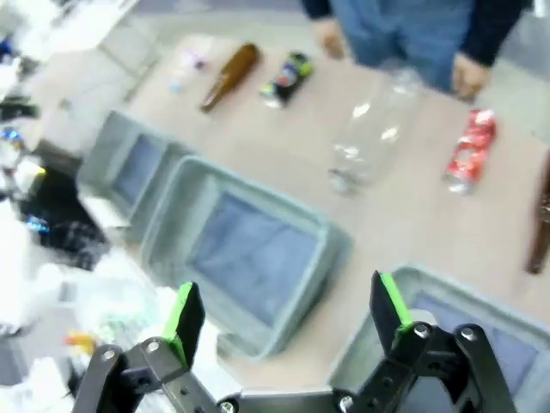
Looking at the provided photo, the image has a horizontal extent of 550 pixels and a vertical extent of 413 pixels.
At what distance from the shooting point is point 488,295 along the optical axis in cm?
34.9

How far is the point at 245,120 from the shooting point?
0.625 meters

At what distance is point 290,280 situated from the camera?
18.72 inches

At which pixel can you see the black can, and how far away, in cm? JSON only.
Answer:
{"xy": [288, 77], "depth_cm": 55.9}

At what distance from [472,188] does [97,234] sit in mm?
2191

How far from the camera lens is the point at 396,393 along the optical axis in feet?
0.242

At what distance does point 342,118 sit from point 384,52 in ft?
0.763

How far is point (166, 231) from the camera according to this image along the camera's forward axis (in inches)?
21.06

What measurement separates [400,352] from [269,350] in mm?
312

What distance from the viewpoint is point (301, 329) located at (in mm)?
447

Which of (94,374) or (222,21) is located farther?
(222,21)

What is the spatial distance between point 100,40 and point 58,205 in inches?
38.00

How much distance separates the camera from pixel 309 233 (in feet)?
1.580

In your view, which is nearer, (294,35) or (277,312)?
(277,312)

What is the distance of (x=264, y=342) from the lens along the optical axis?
17.78 inches

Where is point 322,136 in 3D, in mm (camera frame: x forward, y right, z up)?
(539, 85, 134)

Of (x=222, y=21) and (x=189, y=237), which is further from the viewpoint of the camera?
(x=222, y=21)

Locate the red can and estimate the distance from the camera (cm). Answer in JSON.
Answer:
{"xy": [468, 153], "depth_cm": 37.6}

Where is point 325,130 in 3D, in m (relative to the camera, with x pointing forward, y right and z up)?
(0.540, 0.090, 0.146)
